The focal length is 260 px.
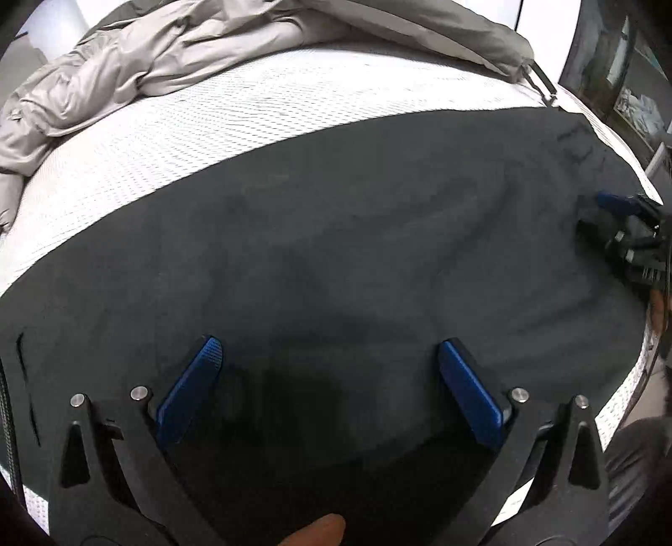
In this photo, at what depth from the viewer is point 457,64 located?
1.319 ft

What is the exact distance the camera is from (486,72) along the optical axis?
40.2 centimetres

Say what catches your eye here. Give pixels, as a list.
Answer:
- white mattress (177, 139)
- crumpled beige-grey duvet (168, 55)
